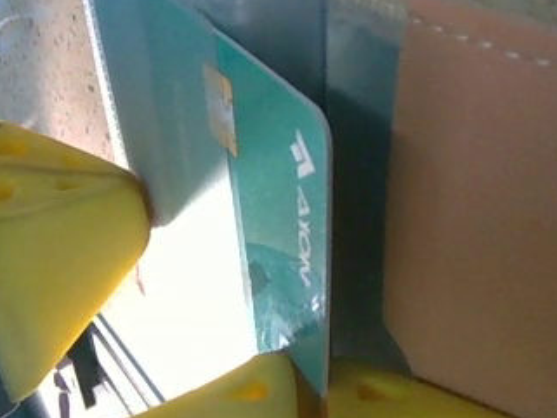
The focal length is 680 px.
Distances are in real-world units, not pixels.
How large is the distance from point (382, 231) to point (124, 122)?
0.231 feet

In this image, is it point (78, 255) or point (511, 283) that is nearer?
point (511, 283)

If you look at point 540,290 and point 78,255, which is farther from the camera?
point 78,255

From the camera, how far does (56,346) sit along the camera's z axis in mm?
121

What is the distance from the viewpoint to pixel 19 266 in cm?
11.2

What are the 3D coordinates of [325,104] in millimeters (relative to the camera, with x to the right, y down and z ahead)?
(6, -13, 84)

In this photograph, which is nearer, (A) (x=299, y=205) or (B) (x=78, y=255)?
(A) (x=299, y=205)

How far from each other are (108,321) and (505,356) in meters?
0.22

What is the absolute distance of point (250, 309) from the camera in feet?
0.35

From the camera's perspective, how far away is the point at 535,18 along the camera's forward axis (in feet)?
0.21

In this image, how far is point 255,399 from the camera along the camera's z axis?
80mm

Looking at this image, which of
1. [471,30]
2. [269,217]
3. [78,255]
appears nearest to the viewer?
[471,30]

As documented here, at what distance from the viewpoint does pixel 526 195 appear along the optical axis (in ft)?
0.20

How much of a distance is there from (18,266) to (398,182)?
2.60 inches

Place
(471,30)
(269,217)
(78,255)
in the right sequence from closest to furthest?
(471,30) < (269,217) < (78,255)

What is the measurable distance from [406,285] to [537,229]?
0.076 feet

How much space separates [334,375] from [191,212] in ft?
0.14

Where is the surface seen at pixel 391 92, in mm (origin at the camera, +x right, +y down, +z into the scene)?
(12, -13, 74)

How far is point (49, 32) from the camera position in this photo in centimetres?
20.2

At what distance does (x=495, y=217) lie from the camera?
2.64 inches

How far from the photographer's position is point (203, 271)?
12.5 cm

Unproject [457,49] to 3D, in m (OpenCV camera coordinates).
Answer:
(0.017, -0.015, 0.064)

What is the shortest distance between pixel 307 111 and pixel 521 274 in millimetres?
27
